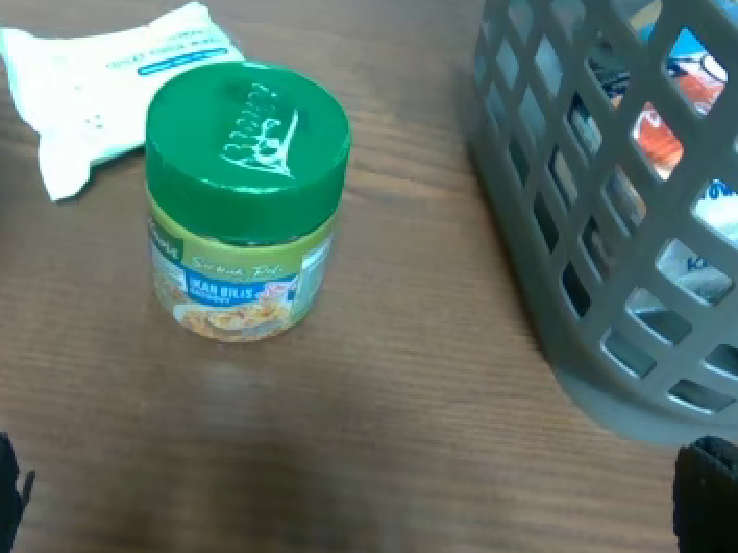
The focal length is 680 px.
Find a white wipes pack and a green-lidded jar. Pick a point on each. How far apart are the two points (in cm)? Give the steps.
White wipes pack: pixel (84, 82), depth ≈ 28.8 cm
Green-lidded jar: pixel (247, 124), depth ≈ 21.5 cm
Difference in the image plane ≈ 8.6 cm
Depth difference = 28.8 - 21.5 = 7.3 cm
Total distance = √(difference in the image plane² + depth difference²) = √(8.6² + 7.3²) = 11.3 cm
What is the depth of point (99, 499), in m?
0.210
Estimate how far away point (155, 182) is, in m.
0.211
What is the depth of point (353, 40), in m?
0.414
